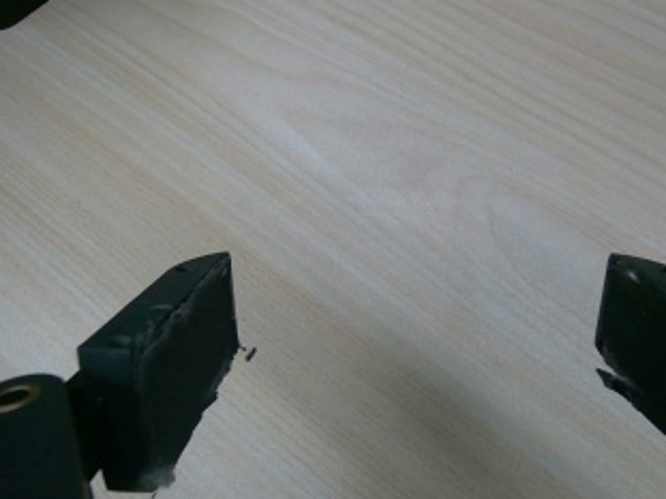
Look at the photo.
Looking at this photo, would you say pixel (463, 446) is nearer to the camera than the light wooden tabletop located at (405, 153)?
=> Yes.
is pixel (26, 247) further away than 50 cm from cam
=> No.
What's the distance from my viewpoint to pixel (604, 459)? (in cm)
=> 13.8 cm.
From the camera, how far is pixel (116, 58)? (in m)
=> 0.213 m.
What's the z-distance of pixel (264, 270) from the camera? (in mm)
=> 172 mm.
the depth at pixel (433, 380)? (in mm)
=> 152 mm.
